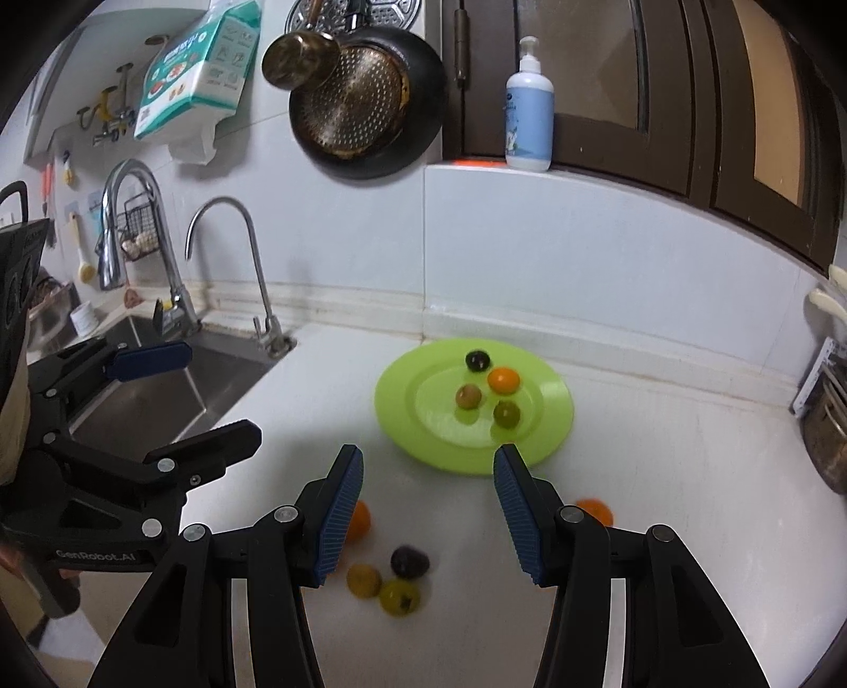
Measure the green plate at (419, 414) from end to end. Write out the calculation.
True span ≈ 21.3 cm
Endpoints: (375, 406), (573, 406)
Span in pixels = 573 - 375 = 198 px
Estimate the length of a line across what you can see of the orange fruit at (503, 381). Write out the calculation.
True span ≈ 3.7 cm
Endpoints: (487, 381), (520, 381)
Span in pixels = 520 - 487 = 33 px
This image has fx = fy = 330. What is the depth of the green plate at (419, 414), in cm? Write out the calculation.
Depth = focal length · true span / span in pixels = 330 · 21.3 / 198 = 35.5 cm
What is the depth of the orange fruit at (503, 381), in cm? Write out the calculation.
Depth = focal length · true span / span in pixels = 330 · 3.7 / 33 = 37.0 cm
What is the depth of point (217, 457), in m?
0.104
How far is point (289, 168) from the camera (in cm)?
39.5
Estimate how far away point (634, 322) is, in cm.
37.8
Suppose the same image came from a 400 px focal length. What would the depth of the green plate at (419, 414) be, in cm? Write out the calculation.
Depth = focal length · true span / span in pixels = 400 · 21.3 / 198 = 43.0 cm
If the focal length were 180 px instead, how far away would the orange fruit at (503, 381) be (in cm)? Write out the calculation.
Depth = focal length · true span / span in pixels = 180 · 3.7 / 33 = 20.2 cm
